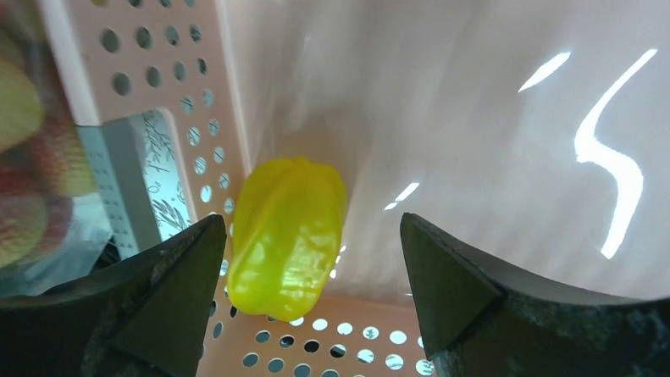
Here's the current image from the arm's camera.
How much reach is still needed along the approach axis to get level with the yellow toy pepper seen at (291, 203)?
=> 1.2 cm
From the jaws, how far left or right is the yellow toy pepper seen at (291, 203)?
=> left: 0.9 cm
